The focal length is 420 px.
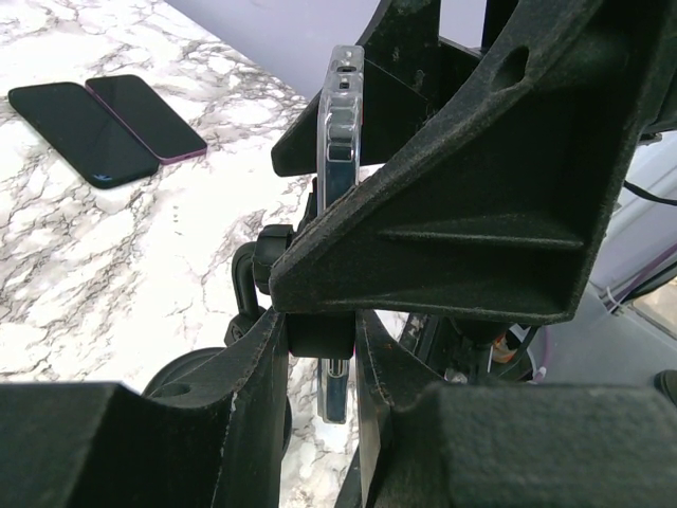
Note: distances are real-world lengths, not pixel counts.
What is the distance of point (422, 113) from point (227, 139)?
0.41m

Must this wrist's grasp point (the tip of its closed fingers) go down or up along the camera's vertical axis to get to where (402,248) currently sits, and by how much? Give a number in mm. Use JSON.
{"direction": "up", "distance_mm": 22}

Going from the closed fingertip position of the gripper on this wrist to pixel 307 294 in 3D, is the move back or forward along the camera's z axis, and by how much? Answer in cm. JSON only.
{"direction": "back", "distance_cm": 3.9}

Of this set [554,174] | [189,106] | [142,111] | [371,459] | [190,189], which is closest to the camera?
[371,459]

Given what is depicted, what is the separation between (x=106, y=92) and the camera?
47.8cm

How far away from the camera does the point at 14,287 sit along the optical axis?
31.0cm

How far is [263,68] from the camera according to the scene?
0.72 metres

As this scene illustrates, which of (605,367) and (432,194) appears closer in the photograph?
(432,194)

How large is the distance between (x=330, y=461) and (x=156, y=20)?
69.3 centimetres

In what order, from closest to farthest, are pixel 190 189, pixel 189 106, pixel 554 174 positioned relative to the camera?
1. pixel 554 174
2. pixel 190 189
3. pixel 189 106

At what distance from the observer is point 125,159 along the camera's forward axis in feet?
1.40

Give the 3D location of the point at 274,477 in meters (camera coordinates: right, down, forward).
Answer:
(-0.017, 0.056, 0.105)

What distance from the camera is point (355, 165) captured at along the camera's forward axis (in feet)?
0.35

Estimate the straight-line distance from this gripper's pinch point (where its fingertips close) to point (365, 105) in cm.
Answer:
9.4

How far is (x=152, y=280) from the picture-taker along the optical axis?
1.196 ft

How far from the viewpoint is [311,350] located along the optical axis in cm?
13.6

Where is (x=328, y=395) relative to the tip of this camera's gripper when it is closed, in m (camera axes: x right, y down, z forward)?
(0.001, 0.035, 0.016)

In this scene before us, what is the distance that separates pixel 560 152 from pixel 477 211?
0.071ft

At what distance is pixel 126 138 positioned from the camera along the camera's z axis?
445 millimetres

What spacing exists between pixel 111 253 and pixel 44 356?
0.341 ft

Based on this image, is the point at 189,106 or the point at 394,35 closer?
the point at 394,35

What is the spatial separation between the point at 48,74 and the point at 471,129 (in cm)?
56.1

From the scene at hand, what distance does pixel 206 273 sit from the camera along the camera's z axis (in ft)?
1.29

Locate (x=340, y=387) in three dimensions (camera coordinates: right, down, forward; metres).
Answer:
(-0.001, 0.050, 0.162)

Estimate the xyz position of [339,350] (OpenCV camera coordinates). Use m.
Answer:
(-0.001, 0.030, 0.137)
